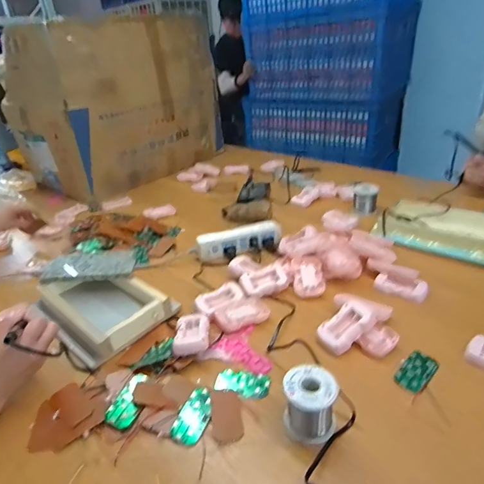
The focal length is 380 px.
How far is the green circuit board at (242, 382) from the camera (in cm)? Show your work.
Edges: (216, 378), (269, 389)
Physical size ≈ 7.6 cm
Apparent size = √((269 − 216)² + (389 − 378)²) = 54 px
Distance from the camera = focal length × physical size / apparent size = 380 × 7.6 / 54 = 53.5 cm
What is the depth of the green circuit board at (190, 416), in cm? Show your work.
Edges: (207, 390), (179, 444)
Physical size ≈ 7.8 cm
Apparent size = √((207 − 179)² + (444 − 390)²) = 61 px
Distance from the camera = focal length × physical size / apparent size = 380 × 7.8 / 61 = 48.6 cm
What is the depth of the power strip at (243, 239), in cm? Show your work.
Edges: (197, 252), (281, 234)
Physical size ≈ 18.5 cm
Apparent size = √((281 − 197)² + (252 − 234)²) = 86 px
Distance from the camera = focal length × physical size / apparent size = 380 × 18.5 / 86 = 81.7 cm
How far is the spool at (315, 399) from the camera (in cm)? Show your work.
Edges: (310, 363), (310, 444)
Physical size ≈ 9.6 cm
Apparent size = 444 − 363 = 81 px
Distance from the camera = focal length × physical size / apparent size = 380 × 9.6 / 81 = 45.0 cm
